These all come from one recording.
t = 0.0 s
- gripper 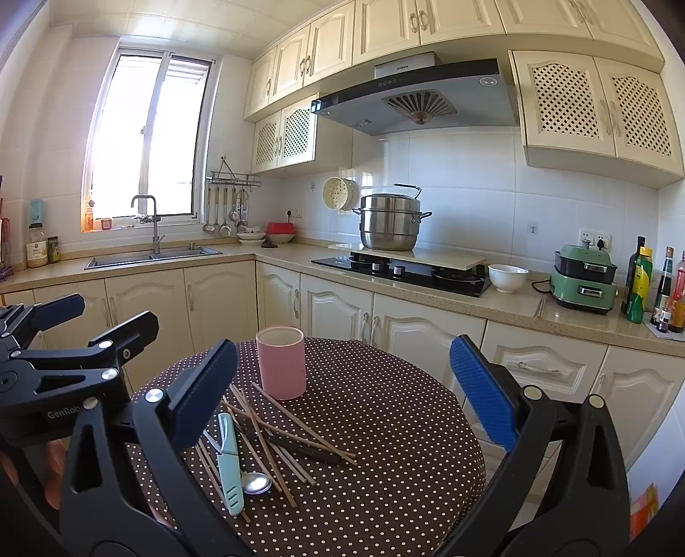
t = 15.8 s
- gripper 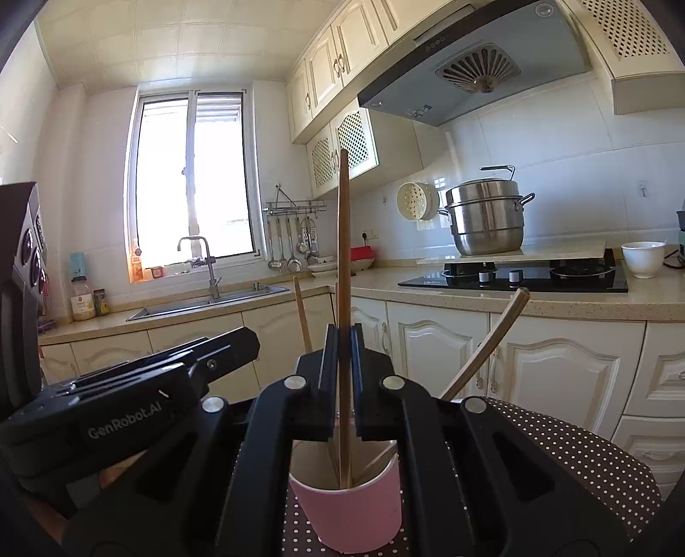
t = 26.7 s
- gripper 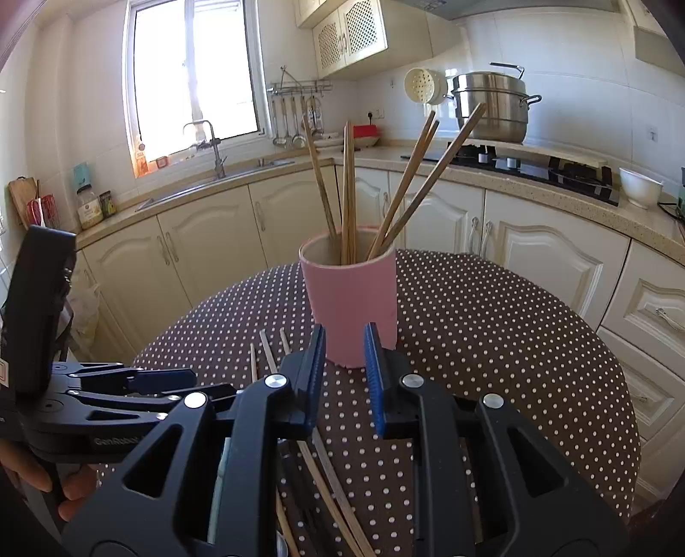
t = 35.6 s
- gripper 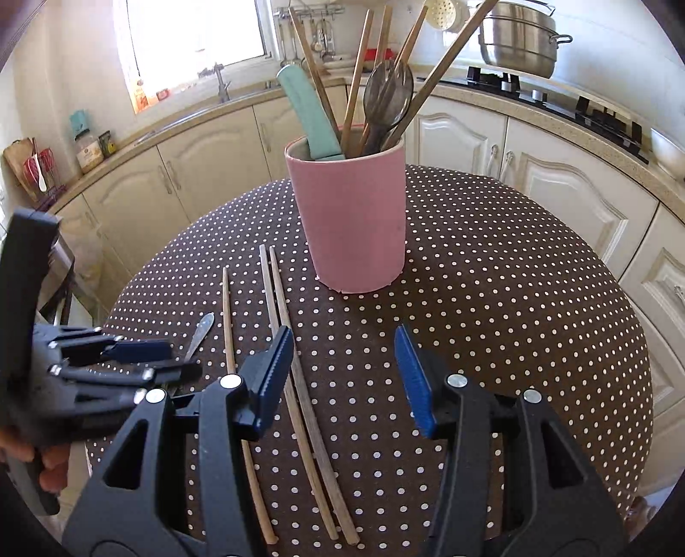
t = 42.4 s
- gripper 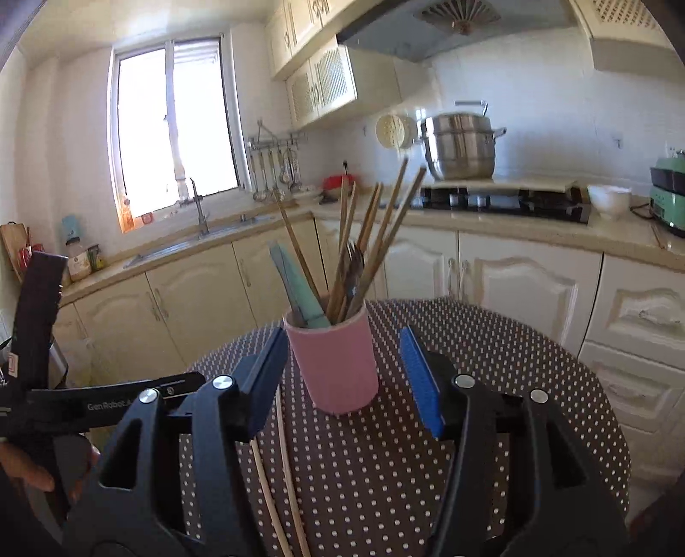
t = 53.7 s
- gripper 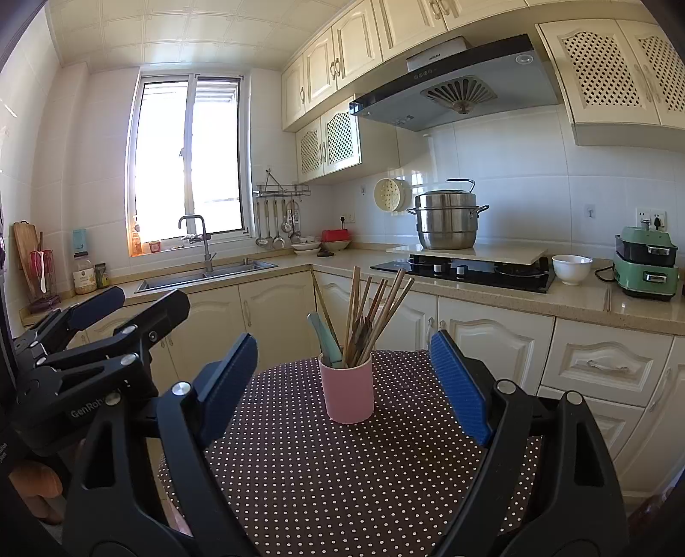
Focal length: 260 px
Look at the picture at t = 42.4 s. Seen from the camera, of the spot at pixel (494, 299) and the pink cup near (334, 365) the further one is the spot at pixel (494, 299).
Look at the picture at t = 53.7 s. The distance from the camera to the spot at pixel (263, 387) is 47.4 centimetres.
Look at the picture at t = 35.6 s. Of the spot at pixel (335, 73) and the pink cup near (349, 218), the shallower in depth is the pink cup near (349, 218).
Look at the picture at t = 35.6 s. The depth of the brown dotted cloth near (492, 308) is 17.9 centimetres.
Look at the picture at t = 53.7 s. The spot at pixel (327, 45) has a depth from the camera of 124.4 centimetres.
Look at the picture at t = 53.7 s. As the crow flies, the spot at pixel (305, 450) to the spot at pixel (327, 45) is 190.4 centimetres.
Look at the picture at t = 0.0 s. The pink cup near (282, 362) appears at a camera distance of 39.0 centimetres.
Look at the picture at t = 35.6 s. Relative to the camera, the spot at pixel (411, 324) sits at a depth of 18.1 centimetres.
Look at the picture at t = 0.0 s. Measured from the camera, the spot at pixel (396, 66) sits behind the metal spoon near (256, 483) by 73.2 centimetres.
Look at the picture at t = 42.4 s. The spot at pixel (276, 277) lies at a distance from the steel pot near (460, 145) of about 99.6 centimetres.
